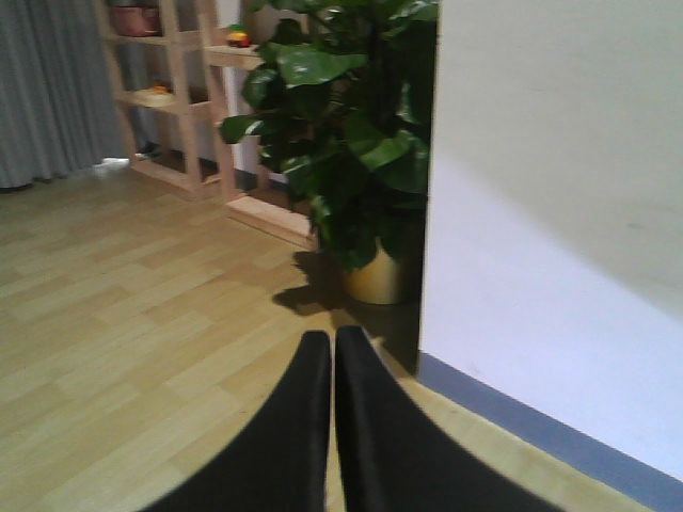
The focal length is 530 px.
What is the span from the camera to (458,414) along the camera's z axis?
143.6 cm

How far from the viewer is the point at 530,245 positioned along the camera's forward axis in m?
1.132

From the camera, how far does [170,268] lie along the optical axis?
220.8 cm

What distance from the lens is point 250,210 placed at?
261.4 cm

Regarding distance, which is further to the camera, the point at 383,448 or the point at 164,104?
the point at 164,104

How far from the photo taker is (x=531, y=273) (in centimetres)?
115.4

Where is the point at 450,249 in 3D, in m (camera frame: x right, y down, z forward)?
(0.294, 0.038, 1.285)

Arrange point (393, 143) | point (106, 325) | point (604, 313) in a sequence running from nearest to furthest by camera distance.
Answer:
point (604, 313), point (393, 143), point (106, 325)

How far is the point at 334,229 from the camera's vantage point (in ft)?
5.401

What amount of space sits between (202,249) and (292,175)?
0.967m

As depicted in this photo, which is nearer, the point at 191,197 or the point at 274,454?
the point at 274,454

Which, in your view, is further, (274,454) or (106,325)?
(106,325)

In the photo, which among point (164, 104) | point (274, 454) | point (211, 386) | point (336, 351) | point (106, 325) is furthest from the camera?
point (164, 104)

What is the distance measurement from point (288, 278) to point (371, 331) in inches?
18.49

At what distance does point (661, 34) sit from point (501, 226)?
0.463 metres

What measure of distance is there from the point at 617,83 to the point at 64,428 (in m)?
1.501

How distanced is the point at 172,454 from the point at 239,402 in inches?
8.95

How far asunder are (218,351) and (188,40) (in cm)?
162.7

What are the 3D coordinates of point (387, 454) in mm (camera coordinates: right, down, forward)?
(8, 29, 71)

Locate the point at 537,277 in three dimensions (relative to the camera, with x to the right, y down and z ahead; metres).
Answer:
(0.448, 0.096, 1.150)

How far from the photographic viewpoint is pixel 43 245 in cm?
241.5

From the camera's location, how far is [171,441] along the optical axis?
136.7cm

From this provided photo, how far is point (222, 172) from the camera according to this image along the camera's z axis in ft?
9.000
